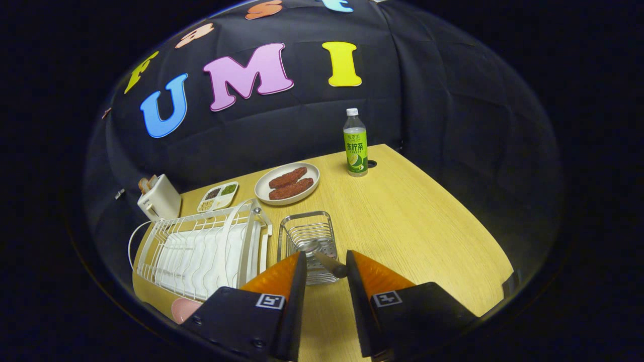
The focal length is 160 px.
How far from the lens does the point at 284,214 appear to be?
1.202 ft

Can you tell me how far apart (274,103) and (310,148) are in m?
0.274

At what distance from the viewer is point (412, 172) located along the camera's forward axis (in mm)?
415

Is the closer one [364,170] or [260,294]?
[260,294]

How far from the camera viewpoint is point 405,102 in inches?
26.40

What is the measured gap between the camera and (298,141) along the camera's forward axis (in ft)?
2.202

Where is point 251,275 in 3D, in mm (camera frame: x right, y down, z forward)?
(-125, 170, 219)

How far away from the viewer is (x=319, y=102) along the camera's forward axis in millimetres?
603

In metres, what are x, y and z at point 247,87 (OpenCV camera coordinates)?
(-0.314, -0.459, 0.485)

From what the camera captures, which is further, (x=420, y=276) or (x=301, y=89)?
(x=301, y=89)

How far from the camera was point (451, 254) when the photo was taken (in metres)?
0.192

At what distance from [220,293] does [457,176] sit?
852mm

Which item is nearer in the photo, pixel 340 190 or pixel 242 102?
pixel 340 190

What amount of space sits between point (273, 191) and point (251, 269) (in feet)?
0.822

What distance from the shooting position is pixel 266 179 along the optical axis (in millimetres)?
508

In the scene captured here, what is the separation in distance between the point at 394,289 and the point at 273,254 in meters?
0.252

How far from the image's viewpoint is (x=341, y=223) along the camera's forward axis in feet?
1.027

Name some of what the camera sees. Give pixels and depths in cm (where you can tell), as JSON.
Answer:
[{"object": "white dish rack", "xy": [201, 251], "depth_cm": 27.4}, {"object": "divided snack tray", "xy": [218, 196], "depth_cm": 47.9}, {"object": "metal spoon", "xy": [324, 260]}, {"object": "green-labelled bottle", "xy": [355, 146], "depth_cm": 39.4}, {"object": "pink plate", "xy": [182, 308]}, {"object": "wire basket", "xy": [307, 236]}]
